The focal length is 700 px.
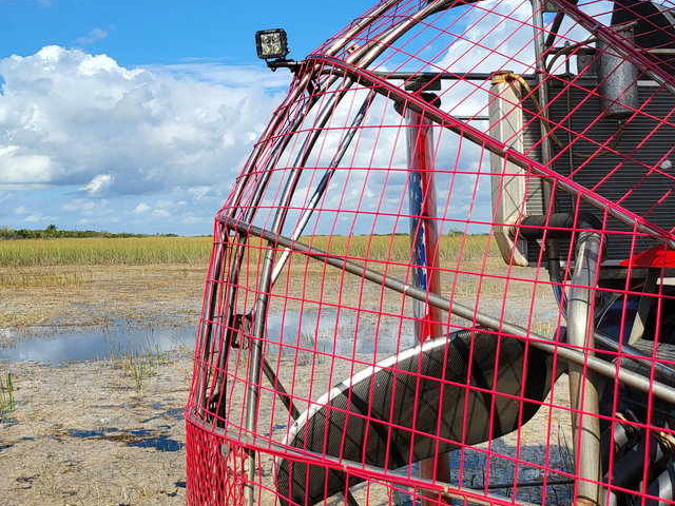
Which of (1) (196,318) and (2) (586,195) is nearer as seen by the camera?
(2) (586,195)

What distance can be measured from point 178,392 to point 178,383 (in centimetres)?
29

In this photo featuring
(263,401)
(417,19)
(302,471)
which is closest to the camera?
(302,471)

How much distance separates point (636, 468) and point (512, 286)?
10435mm

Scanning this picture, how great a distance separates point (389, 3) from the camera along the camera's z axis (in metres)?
2.31

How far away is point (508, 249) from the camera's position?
2.37 m

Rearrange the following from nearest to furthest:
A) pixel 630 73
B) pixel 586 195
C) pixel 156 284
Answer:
pixel 586 195
pixel 630 73
pixel 156 284

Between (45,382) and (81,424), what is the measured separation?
1357mm

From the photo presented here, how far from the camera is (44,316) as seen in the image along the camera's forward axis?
9.29m

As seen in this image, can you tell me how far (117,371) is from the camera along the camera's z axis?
5990 mm

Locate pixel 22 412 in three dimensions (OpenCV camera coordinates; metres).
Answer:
(-2.19, 1.11, 4.78)

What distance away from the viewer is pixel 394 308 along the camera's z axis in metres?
9.80

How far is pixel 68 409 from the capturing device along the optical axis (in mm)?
4876

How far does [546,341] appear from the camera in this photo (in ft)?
4.90

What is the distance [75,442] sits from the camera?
416cm

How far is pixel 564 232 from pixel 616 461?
2.27 feet

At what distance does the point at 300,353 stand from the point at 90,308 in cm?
480

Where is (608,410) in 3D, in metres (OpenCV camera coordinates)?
(0.77, 0.45, 2.03)

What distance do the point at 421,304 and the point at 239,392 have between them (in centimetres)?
274

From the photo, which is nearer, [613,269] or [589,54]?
[613,269]

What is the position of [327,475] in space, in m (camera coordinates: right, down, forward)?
(-0.03, 0.56, 1.75)

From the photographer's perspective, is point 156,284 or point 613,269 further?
point 156,284

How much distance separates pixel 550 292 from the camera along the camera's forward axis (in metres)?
11.4
